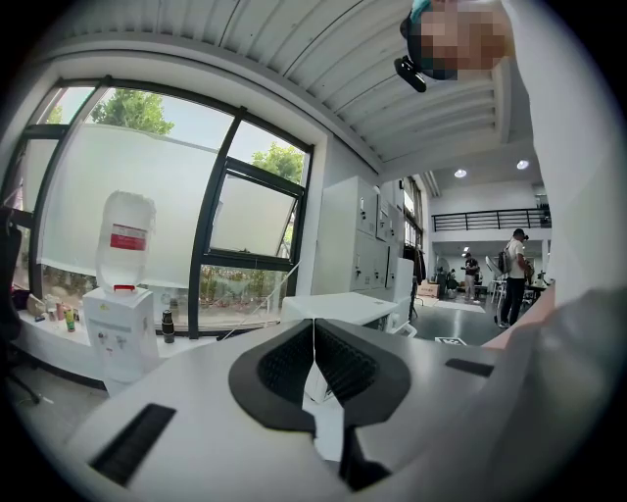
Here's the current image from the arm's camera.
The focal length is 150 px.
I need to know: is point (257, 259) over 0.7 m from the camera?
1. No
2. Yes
2
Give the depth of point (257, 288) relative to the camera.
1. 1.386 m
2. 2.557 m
1
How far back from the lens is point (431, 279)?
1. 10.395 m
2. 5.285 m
2
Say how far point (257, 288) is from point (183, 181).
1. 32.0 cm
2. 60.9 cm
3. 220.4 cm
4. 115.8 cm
4
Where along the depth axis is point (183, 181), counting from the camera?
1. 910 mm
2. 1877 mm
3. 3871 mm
1
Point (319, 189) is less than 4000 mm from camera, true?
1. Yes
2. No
1
